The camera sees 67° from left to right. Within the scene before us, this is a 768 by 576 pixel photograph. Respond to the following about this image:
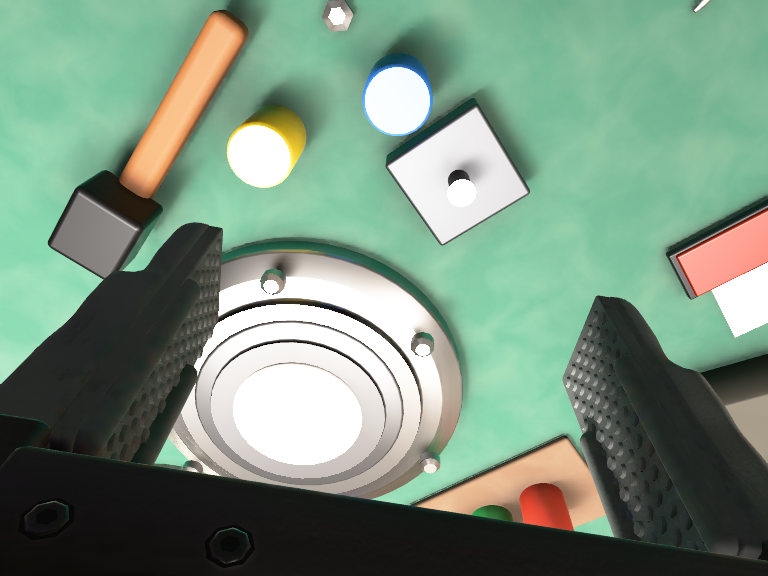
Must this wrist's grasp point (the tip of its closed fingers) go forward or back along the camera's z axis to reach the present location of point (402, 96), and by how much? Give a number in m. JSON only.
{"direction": "forward", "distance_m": 0.222}

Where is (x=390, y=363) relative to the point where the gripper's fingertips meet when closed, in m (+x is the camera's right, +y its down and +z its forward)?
(0.001, 0.060, 0.349)

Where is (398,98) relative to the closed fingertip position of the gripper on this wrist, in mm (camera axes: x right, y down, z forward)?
(4, -127, 223)

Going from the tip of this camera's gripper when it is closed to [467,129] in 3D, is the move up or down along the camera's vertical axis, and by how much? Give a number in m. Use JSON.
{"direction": "up", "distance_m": 0.118}

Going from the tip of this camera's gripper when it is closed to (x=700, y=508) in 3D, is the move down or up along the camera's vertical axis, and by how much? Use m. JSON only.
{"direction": "down", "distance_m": 0.029}

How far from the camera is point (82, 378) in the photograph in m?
0.088

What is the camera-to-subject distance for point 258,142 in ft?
1.289

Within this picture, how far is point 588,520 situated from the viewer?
625mm

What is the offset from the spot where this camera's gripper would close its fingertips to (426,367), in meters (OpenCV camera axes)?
(0.033, 0.065, 0.360)

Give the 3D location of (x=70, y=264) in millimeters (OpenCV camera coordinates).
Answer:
(-274, -21, 511)

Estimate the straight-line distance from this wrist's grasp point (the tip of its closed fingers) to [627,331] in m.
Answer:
0.055

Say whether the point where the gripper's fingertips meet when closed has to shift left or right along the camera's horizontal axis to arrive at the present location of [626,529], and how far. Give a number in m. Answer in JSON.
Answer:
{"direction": "right", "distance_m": 0.042}

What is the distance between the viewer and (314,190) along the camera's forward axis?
470 millimetres

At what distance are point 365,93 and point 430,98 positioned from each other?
0.042 meters

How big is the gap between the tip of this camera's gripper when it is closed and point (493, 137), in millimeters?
296

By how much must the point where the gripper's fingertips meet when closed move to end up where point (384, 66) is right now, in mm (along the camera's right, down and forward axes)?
(-5, -145, 216)

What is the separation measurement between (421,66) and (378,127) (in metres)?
0.056

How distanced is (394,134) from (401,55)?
61 mm

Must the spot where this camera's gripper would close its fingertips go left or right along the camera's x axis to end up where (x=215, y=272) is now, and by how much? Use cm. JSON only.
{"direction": "left", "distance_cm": 4.6}

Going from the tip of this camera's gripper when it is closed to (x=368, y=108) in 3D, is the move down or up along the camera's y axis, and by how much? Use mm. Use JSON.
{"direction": "up", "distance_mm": 122}
